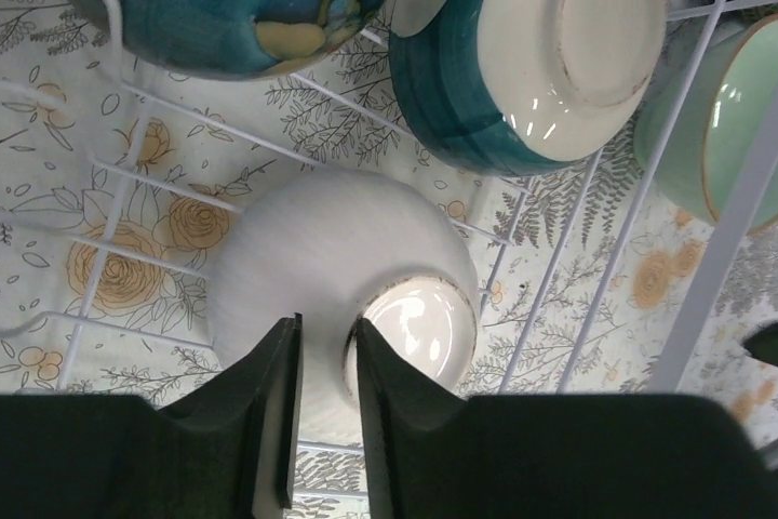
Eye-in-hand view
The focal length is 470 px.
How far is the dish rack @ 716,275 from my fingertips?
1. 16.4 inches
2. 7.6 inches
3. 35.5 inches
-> 2
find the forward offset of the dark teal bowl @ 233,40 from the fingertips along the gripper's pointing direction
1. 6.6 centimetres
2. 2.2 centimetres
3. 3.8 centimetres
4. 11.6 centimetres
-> 3
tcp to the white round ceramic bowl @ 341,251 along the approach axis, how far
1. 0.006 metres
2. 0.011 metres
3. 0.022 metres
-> 3
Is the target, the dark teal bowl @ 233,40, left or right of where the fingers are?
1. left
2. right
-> 1
